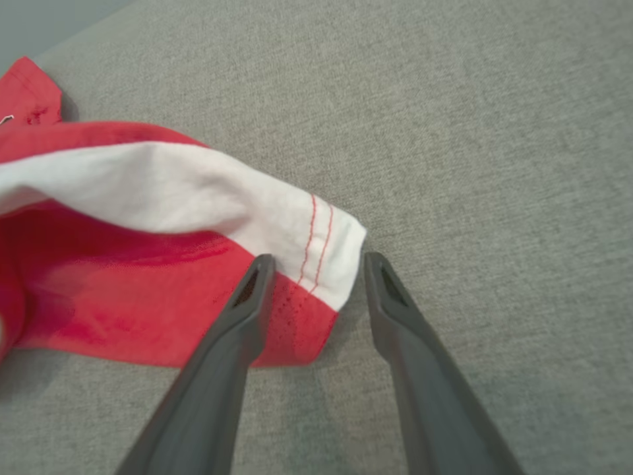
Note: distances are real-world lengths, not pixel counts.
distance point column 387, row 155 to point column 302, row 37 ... 9.0 cm.
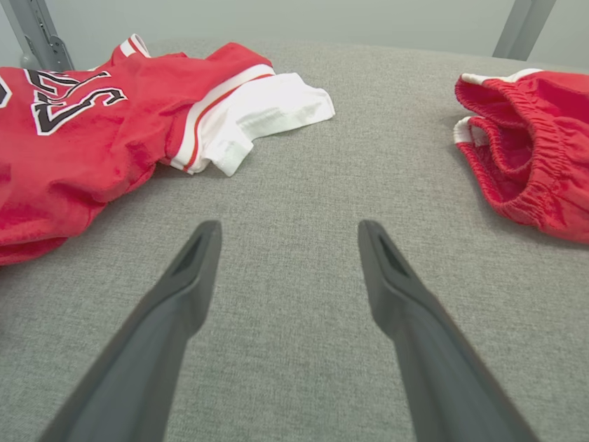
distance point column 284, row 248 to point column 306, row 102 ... 13.3 cm.
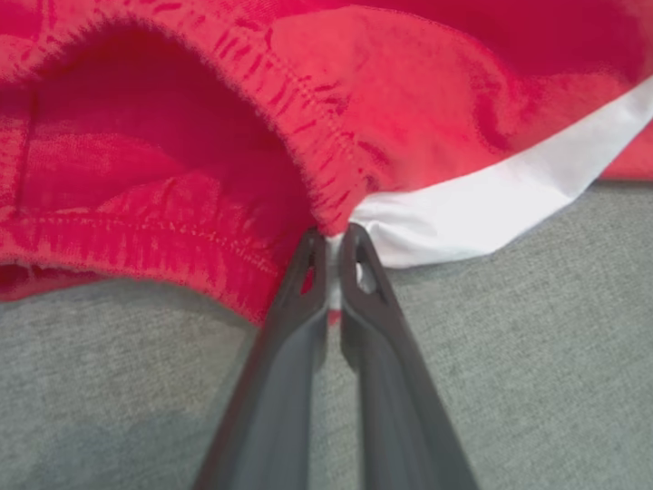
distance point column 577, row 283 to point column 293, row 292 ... 12.7 cm.
